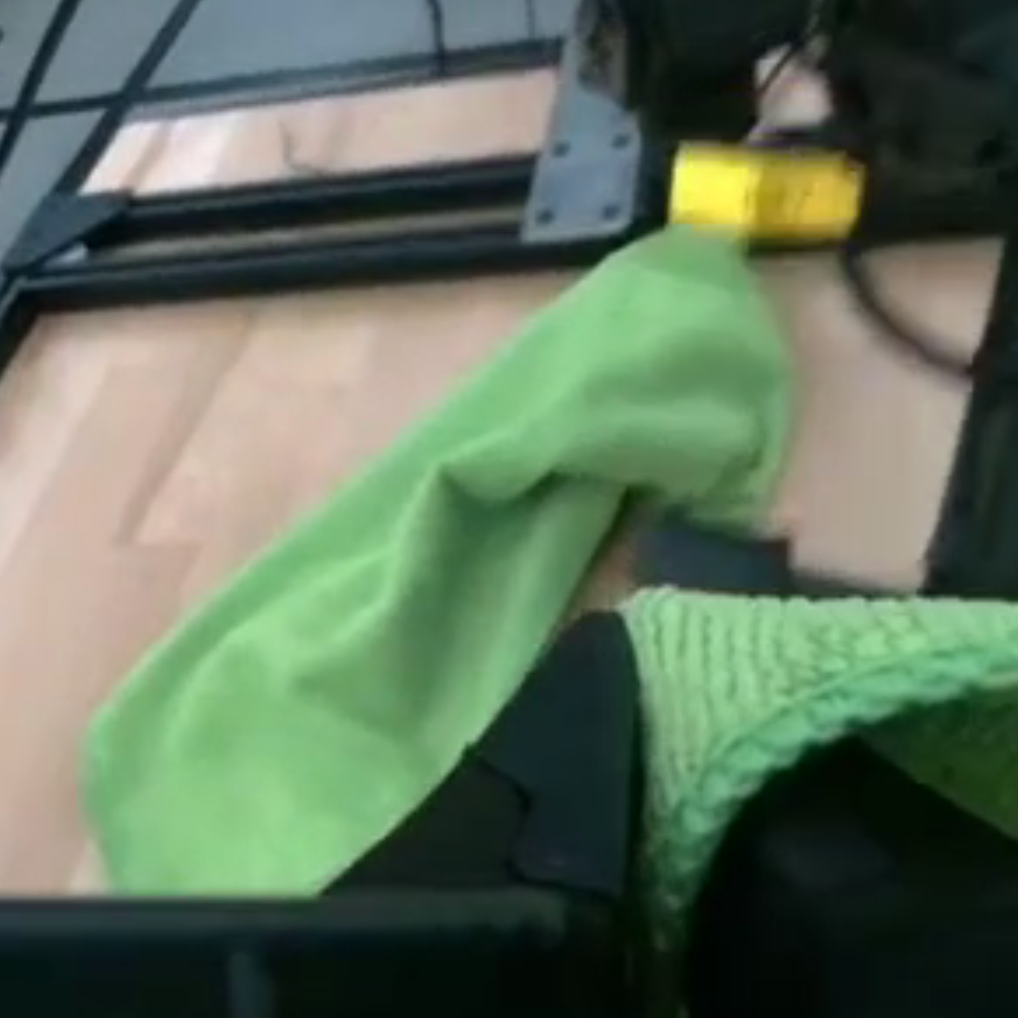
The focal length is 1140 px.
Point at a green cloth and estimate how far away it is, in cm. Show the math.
Location: (288, 725)
Edge pixels: (110, 874), (770, 311)
Size in the image = sqrt((770 - 110)^2 + (874 - 311)^2) = 868 px
Actual size: about 32.1 cm
Distance from the camera = focal length * actual size / size in the image = 1140 * 32.1 / 868 = 42.2 cm
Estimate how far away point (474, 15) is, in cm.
255.6
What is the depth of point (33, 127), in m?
2.659
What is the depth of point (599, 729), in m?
0.079
